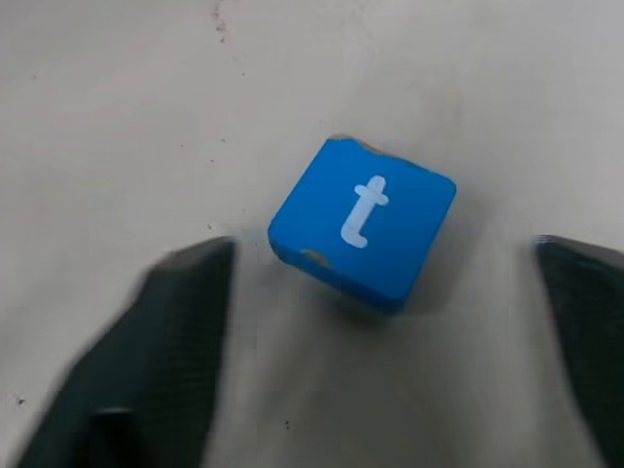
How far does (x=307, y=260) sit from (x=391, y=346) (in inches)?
0.94

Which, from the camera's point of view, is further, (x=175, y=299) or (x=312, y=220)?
(x=312, y=220)

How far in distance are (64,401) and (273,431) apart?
0.140ft

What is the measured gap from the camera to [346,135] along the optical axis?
0.128 m

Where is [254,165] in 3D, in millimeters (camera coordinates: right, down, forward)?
(-13, -17, 126)

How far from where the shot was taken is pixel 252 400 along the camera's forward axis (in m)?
0.100

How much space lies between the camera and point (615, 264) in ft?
0.257

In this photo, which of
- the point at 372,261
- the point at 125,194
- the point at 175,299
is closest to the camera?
the point at 175,299

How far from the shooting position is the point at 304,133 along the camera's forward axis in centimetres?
12.9

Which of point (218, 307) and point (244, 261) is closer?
point (218, 307)

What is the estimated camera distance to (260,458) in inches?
3.73

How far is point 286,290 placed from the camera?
110 mm

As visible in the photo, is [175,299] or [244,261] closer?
[175,299]

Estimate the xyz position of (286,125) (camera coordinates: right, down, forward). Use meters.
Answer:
(-0.006, -0.028, 0.131)

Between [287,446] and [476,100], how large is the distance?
9.4 cm

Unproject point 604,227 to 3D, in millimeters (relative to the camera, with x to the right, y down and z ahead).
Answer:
(66, -1, 112)

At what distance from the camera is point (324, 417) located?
0.098 metres

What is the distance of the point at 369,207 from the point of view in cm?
10.4

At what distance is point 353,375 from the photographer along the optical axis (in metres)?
0.101

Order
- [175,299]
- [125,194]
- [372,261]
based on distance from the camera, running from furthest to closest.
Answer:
[125,194], [372,261], [175,299]

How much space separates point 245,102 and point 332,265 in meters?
0.058

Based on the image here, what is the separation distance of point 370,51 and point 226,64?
0.132 ft
